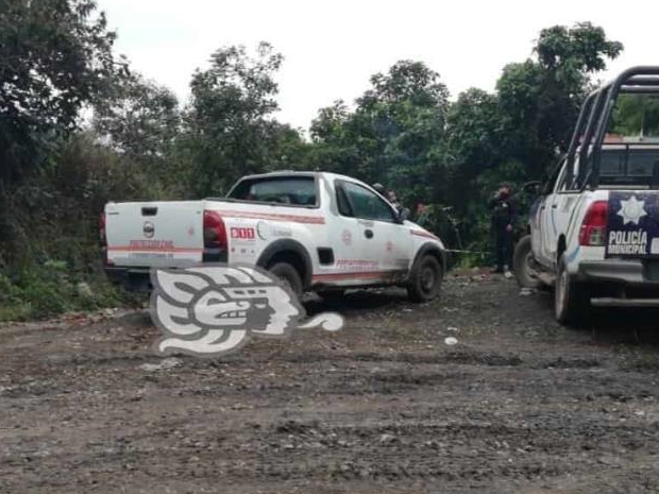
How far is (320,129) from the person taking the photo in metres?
24.3

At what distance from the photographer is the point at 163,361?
6934mm

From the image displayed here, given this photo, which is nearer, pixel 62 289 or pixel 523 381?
pixel 523 381

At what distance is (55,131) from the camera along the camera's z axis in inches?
462

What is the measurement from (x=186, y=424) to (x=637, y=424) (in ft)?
8.71

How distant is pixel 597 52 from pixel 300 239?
1026 centimetres

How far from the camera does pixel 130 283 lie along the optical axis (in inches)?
360

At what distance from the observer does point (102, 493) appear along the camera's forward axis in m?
3.94

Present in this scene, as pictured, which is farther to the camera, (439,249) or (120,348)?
(439,249)

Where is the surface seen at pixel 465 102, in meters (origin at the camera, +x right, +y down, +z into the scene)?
(2.93, -3.13, 18.68)

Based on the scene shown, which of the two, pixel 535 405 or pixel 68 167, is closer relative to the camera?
pixel 535 405

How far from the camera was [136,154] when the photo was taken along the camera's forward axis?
690 inches

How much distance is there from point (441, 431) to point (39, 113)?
854 cm

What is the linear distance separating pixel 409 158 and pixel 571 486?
54.6 ft

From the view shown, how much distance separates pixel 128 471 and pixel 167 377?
85.1 inches

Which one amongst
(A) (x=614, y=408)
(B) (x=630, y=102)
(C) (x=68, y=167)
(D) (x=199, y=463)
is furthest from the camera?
(B) (x=630, y=102)

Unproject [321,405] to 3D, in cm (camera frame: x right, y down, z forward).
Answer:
(-5, 102, 552)

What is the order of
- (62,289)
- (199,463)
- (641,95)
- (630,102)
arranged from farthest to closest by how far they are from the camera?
(630,102) → (62,289) → (641,95) → (199,463)

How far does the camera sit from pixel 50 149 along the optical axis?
1173 cm

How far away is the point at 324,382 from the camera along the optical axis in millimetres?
6166

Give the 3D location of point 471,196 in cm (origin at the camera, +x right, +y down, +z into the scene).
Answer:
(317, -114, 1925)

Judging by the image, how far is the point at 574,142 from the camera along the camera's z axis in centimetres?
906

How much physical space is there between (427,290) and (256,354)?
4937 millimetres
